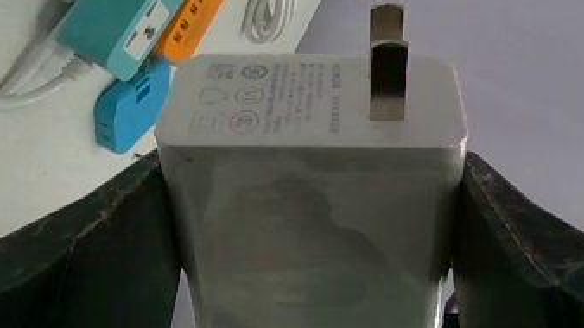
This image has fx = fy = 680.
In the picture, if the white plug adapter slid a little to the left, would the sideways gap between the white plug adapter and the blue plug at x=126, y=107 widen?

no

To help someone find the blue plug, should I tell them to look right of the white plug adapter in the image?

no

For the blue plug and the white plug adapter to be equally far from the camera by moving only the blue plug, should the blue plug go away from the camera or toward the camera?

toward the camera

